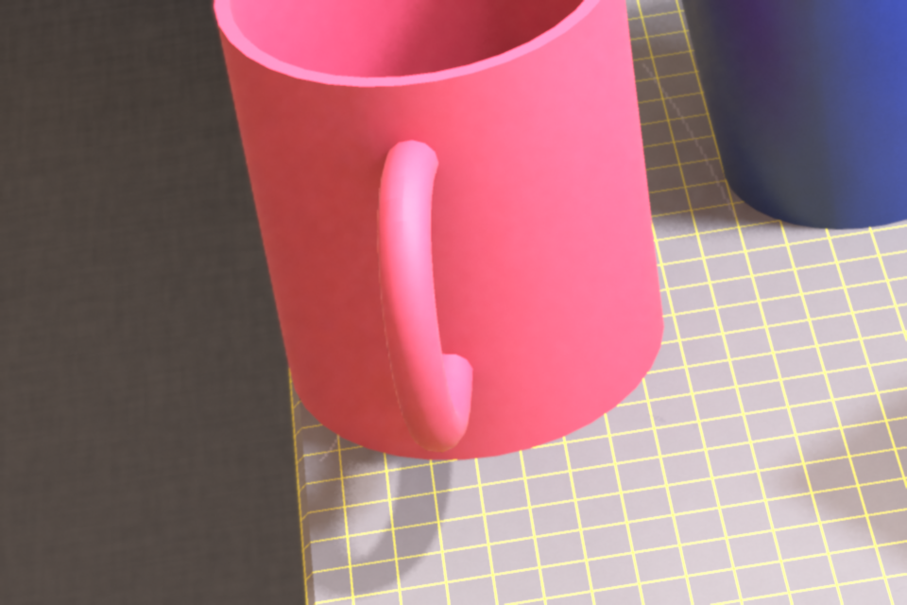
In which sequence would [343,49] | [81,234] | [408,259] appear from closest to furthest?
[408,259] < [343,49] < [81,234]

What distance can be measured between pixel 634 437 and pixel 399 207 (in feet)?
0.295

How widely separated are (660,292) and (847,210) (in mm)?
45

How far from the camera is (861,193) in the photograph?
0.708 metres

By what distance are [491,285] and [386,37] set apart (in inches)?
3.10

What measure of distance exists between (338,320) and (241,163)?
126.8 centimetres

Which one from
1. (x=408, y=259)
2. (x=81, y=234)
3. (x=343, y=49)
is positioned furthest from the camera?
(x=81, y=234)

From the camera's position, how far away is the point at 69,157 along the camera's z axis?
1949 millimetres

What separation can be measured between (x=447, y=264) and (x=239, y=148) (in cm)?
130.0

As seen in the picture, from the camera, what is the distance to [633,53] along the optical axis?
78.4 centimetres

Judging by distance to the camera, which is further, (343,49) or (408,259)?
(343,49)

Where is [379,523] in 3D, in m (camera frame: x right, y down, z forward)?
(-0.015, 0.044, 0.657)

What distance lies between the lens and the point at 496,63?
0.617 m

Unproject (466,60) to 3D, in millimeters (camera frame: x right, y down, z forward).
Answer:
(3, -52, 704)

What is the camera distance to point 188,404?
174.1cm

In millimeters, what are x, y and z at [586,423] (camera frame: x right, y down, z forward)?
(27, 25, 673)

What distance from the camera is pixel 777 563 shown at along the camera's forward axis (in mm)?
632

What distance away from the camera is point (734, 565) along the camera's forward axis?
63.3cm

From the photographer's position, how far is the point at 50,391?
1766 millimetres

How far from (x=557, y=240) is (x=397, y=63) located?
77 mm

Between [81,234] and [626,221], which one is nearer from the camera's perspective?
[626,221]

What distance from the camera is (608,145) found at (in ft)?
2.120
